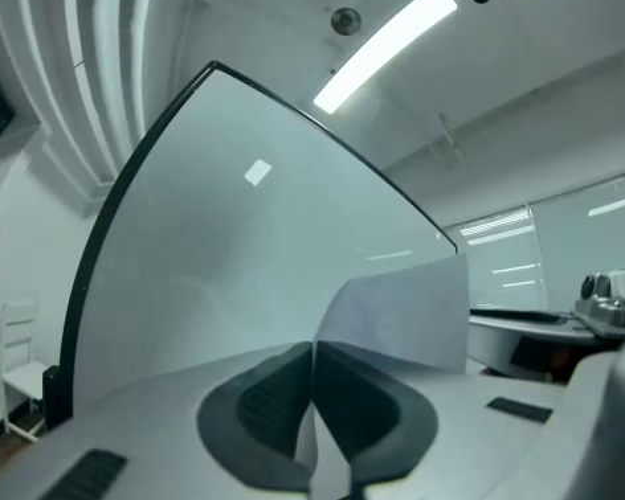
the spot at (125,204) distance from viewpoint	8 inches.
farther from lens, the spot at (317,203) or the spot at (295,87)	The spot at (295,87).
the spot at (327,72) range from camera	56 inches.
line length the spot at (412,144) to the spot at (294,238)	96 inches.
